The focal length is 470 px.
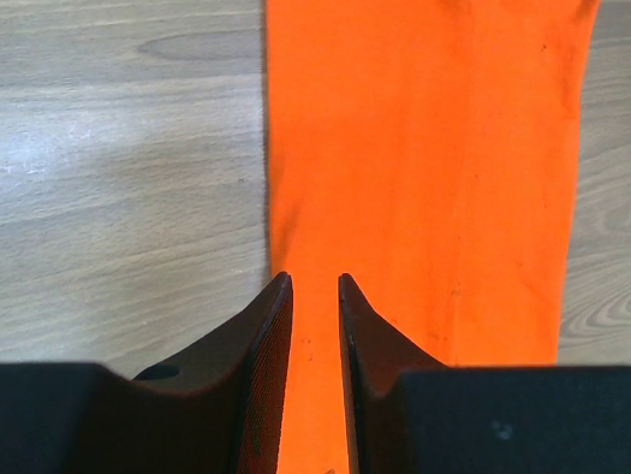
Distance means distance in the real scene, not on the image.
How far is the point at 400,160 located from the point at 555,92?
121 millimetres

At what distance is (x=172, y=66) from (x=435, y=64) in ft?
0.473

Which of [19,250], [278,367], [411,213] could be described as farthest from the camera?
[411,213]

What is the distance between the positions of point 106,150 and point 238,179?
62 millimetres

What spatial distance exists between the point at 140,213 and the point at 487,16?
22.5 cm

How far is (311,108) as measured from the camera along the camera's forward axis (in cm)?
24.6

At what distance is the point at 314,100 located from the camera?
0.806ft

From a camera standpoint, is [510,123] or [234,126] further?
[510,123]

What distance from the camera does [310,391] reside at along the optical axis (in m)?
0.268

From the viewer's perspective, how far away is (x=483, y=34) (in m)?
0.271

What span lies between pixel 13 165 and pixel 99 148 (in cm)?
3.5

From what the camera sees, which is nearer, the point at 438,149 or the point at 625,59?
the point at 438,149

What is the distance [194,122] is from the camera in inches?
9.04

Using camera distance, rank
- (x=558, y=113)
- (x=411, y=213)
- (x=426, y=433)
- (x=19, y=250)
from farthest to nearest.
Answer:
(x=558, y=113) → (x=411, y=213) → (x=19, y=250) → (x=426, y=433)

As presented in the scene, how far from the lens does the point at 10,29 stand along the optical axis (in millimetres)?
200

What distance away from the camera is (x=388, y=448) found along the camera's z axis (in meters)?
0.044

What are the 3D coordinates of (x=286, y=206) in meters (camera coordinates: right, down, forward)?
(-0.015, -0.016, 0.249)

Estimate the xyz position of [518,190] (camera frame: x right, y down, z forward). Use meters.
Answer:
(0.131, -0.030, 0.296)

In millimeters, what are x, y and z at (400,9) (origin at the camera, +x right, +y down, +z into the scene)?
(47, -125, 253)

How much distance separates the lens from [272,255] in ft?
0.824

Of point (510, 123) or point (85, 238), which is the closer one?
point (85, 238)

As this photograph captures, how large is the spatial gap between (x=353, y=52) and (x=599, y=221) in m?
0.218

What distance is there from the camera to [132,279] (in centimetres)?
23.1
